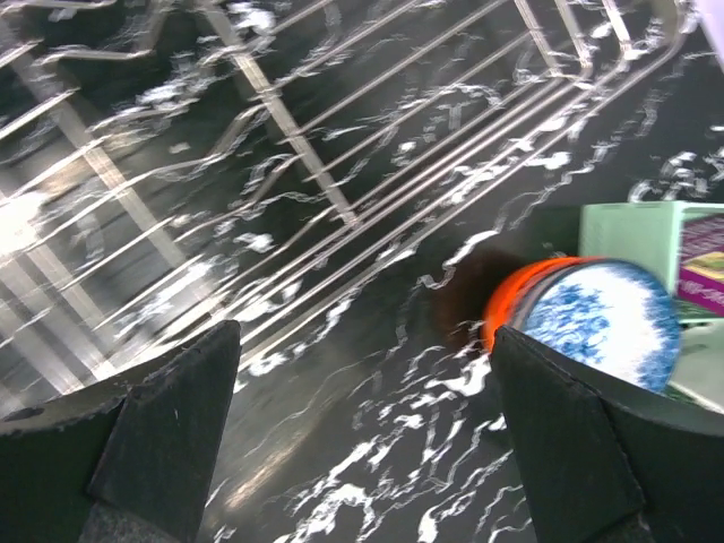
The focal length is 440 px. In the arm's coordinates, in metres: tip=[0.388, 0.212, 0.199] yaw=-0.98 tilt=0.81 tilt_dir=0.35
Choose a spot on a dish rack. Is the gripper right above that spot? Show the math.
Dish rack: pixel (57, 330)
Going straight down, the gripper lands at: (304, 281)
Offset right in the picture ≈ -0.166 m
Offset up in the picture ≈ -0.029 m
Picture right, in the arm's axes = (cos(yaw), sin(yaw)) = (cos(-0.98), sin(-0.98)) = (0.557, -0.830)
Picture up, in the arm's axes = (-sin(yaw), cos(yaw)) = (0.830, 0.557)
Move = offset right · picture right + offset up · picture up = -0.166 · (0.557, -0.830) + (-0.029) · (0.830, 0.557) = (-0.117, 0.122) m
Target = tip + move = (0.388, 0.212) + (-0.117, 0.122) = (0.271, 0.334) m
Distance to move = √((-0.117)² + 0.122²) = 0.169 m
Lined up (within 0.02 m)? 0.169 ≥ 0.02, so no
